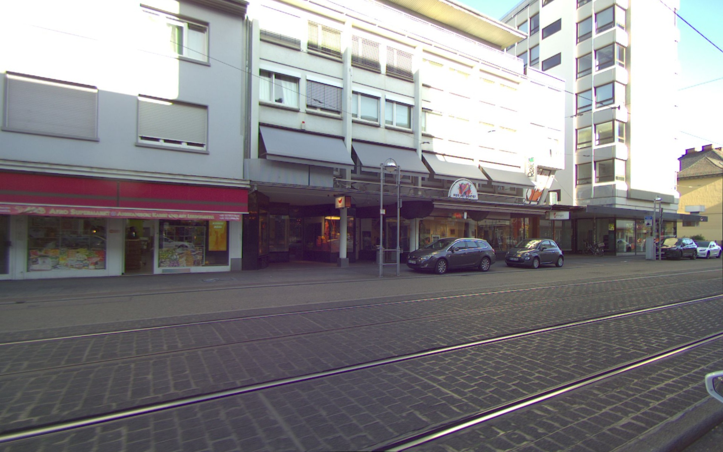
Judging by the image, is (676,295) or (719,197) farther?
(719,197)

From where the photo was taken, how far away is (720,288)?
10.4 meters

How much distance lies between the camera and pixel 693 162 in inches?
1871

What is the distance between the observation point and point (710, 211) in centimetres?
4514

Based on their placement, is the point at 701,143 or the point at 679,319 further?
the point at 701,143

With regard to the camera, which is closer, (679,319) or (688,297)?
(679,319)

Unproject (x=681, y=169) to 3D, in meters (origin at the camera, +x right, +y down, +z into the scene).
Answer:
(40.84, -7.34, 47.79)

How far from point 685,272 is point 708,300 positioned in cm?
809

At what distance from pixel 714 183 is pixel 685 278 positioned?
4522 centimetres

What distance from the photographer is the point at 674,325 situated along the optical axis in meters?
6.10

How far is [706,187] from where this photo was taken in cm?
4544

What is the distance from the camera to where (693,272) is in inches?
595

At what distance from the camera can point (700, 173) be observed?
4516cm

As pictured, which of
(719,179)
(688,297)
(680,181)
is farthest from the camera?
(680,181)

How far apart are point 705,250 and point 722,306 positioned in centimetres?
3149

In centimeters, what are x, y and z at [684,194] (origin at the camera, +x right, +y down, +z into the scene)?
(4054, -420, 4693)

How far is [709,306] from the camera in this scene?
7687mm

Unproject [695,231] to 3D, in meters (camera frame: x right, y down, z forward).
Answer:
(41.05, 0.39, 45.94)

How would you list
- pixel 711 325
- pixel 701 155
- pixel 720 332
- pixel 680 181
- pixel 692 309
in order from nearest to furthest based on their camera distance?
pixel 720 332
pixel 711 325
pixel 692 309
pixel 680 181
pixel 701 155

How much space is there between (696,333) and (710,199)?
54.5 m

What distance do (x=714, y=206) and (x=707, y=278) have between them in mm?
44637

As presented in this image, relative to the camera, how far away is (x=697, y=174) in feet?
150

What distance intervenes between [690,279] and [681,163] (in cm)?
6130
